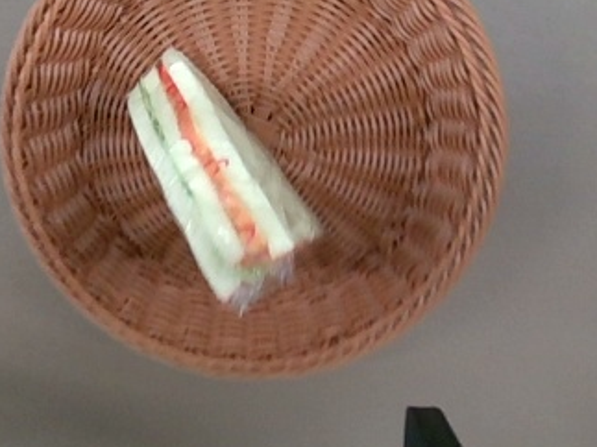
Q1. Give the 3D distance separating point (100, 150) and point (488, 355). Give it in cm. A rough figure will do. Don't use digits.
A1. Thirty-one centimetres

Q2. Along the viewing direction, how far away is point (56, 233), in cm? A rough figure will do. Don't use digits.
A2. Forty-four centimetres

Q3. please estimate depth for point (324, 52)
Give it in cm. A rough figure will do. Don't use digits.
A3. Forty-four centimetres

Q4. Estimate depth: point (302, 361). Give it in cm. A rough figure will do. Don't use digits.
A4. Forty-six centimetres

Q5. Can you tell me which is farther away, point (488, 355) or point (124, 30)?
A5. Point (488, 355)

